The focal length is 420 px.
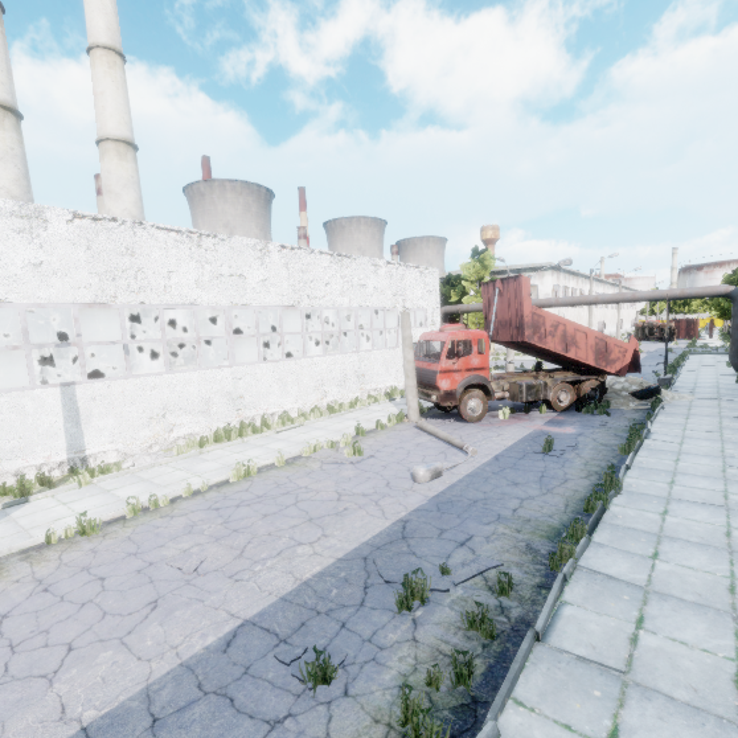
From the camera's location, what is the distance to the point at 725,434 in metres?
13.9

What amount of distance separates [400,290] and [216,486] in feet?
60.0

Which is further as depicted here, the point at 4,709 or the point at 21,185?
the point at 21,185

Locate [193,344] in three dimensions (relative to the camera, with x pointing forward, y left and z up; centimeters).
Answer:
(2703, 1108, 153)

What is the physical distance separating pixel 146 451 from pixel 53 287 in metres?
5.92

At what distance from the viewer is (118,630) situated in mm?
5875

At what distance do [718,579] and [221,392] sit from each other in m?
15.8

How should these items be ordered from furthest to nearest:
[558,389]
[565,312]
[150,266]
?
[565,312], [558,389], [150,266]

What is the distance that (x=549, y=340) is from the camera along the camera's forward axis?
1755 cm

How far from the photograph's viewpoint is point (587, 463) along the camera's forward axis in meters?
11.7

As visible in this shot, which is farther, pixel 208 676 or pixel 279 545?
pixel 279 545

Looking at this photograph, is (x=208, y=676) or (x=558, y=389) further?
(x=558, y=389)

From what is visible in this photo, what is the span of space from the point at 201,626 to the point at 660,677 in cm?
578

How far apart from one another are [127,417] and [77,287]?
4372 millimetres

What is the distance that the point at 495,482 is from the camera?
10.7 metres

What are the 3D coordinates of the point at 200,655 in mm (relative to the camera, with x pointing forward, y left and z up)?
(5321, 2156, -3668)

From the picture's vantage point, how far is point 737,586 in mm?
6112

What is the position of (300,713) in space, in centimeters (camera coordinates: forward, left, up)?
(441, 73, -369)

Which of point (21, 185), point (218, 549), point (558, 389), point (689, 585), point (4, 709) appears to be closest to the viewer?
point (4, 709)

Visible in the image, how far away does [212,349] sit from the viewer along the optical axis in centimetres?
2568

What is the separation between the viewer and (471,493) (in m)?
10.0

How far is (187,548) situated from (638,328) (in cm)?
7753

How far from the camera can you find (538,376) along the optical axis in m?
18.5
